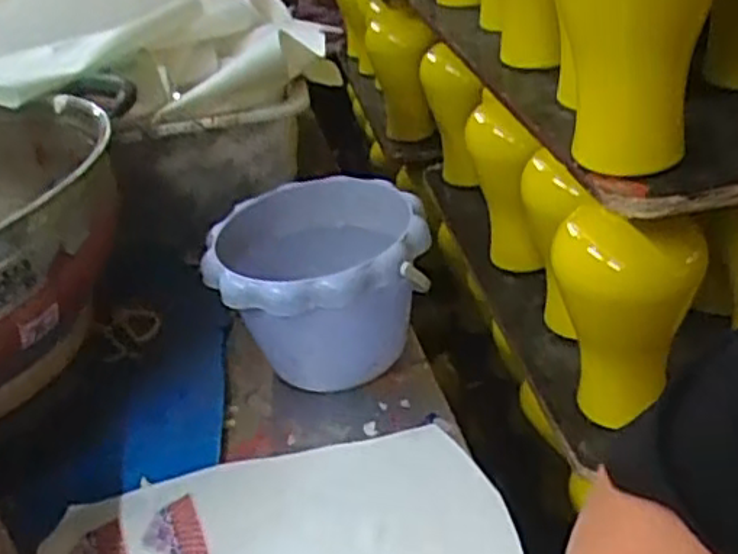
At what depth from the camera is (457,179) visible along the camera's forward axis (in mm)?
1112

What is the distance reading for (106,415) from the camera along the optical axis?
0.587 meters

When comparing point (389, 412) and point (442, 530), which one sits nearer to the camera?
point (442, 530)

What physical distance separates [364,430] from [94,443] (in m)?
0.186

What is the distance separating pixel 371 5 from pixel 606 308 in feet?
2.453

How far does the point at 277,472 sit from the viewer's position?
20.64 inches

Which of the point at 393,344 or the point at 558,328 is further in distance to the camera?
the point at 558,328

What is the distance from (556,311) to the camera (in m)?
0.691

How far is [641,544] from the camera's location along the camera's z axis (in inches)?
11.20

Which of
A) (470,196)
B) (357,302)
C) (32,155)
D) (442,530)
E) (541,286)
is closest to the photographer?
(442,530)

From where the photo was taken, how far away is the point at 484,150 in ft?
2.440

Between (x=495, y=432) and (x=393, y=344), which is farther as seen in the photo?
(x=495, y=432)

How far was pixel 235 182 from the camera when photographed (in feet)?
2.580

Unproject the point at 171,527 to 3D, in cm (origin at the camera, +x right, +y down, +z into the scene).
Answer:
(-12.1, 15.4, 50.3)

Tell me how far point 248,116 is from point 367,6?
0.504 meters

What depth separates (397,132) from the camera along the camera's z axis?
1318 millimetres

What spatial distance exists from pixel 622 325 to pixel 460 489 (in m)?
0.164

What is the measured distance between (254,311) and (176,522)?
0.140 meters

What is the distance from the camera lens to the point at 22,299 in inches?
18.13

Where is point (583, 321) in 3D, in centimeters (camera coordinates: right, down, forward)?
(15.1, 3.1, 56.8)

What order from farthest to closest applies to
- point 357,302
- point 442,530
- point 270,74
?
1. point 270,74
2. point 357,302
3. point 442,530

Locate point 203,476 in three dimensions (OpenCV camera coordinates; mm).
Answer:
(-106, 129, 527)

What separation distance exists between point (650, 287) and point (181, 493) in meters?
0.335
